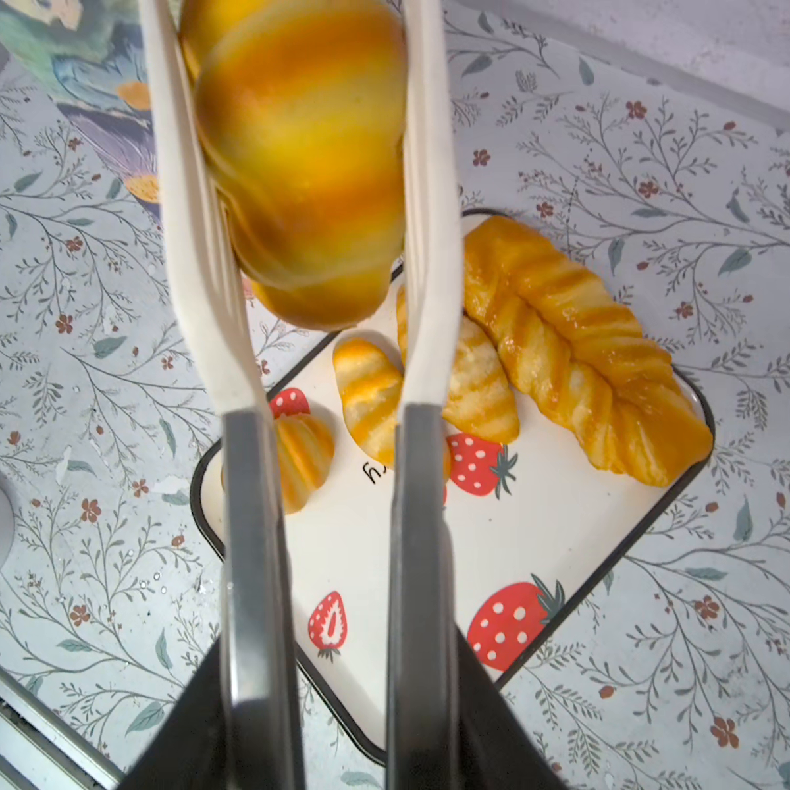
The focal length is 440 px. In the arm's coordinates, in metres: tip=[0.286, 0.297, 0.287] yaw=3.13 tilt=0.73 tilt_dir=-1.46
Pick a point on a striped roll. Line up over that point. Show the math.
Striped roll: pixel (303, 157)
Where the gripper would land: (379, 547)
Gap right in the picture: about -0.007 m
Gap up in the picture: about 0.092 m
Picture right, in the arm's axes = (cos(yaw), sin(yaw)) = (cos(3.13), sin(3.13)) = (-1.000, 0.012)
Picture up, in the arm's axes = (-sin(yaw), cos(yaw)) = (-0.012, -1.000)
Move = gap right * picture right + gap up * picture up = -0.007 * (-1.000, 0.012) + 0.092 * (-0.012, -1.000) = (0.006, -0.092) m
Target = tip + move = (0.286, 0.297) + (0.006, -0.092) = (0.292, 0.205) m
Distance to move = sqrt(0.006^2 + (-0.092)^2) = 0.092 m
Lined up before moving (within 0.02 m)? 0.092 >= 0.02, so no
